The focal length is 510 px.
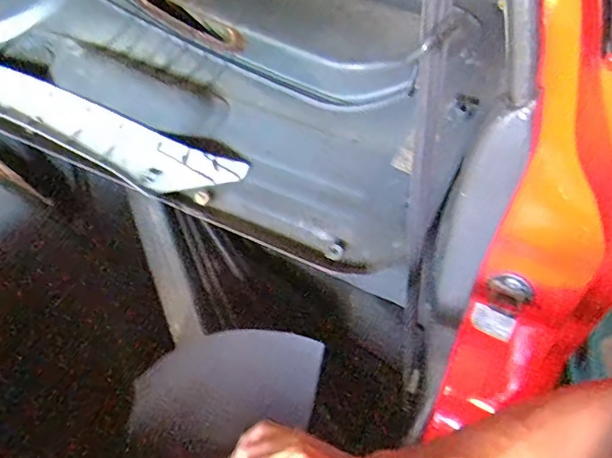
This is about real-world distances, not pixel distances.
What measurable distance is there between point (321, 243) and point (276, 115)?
0.845 feet

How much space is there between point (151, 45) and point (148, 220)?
37.8 cm

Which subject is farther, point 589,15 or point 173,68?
point 173,68

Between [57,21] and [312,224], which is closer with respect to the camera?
[312,224]

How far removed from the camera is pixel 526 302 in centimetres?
56.9

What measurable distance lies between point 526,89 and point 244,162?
0.565 meters

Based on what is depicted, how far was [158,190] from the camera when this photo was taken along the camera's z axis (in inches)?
33.39

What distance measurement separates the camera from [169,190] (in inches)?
33.42

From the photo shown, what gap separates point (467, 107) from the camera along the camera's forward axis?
779mm

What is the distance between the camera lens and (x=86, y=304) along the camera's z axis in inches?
33.99

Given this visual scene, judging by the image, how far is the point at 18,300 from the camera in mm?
830

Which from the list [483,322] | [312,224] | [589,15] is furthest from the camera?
[312,224]

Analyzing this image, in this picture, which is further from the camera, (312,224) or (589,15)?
(312,224)

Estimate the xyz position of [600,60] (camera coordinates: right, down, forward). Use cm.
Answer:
(21.5, -12.3, 35.8)

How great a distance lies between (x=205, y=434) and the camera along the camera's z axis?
2.667 ft

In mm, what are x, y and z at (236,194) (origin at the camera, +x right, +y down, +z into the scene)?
(-113, -58, 835)

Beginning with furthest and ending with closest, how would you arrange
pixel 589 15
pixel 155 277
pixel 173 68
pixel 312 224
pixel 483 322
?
pixel 173 68 → pixel 155 277 → pixel 312 224 → pixel 483 322 → pixel 589 15

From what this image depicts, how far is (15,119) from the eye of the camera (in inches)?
37.45

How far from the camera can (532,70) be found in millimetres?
324

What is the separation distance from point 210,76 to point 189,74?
0.129 ft

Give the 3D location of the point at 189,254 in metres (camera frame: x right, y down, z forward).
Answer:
(-0.194, 0.040, 0.868)

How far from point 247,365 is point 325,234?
0.231 metres

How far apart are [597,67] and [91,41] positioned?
3.250 feet
